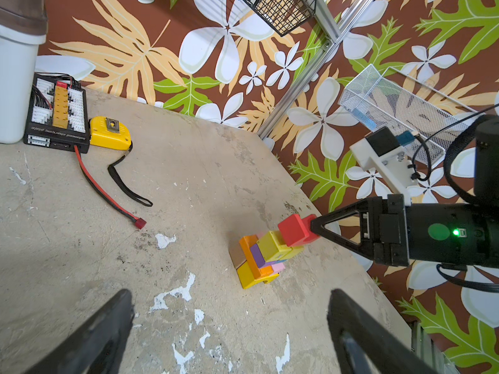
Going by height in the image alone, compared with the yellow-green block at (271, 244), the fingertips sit lower.
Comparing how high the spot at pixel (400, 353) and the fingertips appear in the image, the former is lower.
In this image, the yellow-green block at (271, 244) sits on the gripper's right.
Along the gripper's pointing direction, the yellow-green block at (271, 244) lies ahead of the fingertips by 155 mm.
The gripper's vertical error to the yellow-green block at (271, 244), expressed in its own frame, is 108 mm down.
